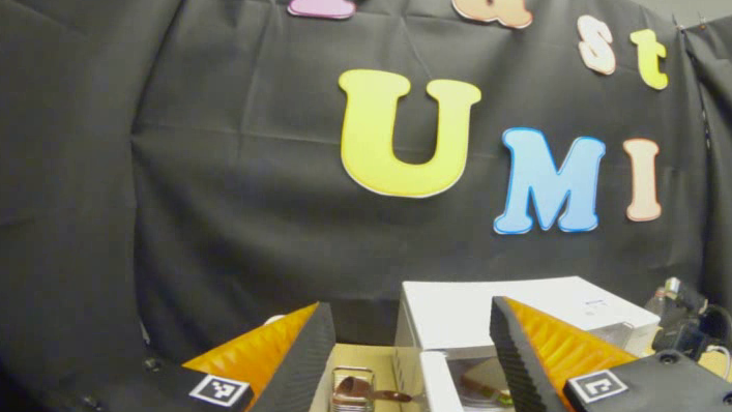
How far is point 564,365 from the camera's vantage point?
0.086 meters

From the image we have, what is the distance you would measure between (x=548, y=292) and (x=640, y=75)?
0.994 m

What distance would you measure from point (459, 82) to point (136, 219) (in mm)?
929

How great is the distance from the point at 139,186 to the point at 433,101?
78.5cm

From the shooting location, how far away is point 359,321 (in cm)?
77.8

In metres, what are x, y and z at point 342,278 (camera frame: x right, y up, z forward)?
(-0.059, -0.196, 0.764)

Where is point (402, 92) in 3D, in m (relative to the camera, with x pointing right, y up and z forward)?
(0.086, 0.315, 0.765)

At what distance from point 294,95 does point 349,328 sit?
0.654 metres

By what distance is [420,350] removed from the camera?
41.6cm

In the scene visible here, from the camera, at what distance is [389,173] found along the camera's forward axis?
2.506 feet

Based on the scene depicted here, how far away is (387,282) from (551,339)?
0.689 m

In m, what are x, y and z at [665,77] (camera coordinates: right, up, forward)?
(1.178, 0.527, 0.805)

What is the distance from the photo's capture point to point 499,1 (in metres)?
0.766

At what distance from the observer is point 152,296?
71.7cm

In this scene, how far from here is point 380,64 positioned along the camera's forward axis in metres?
0.768

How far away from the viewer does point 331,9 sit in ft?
2.460

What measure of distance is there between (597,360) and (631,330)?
52.4 centimetres

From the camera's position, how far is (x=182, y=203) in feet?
2.303
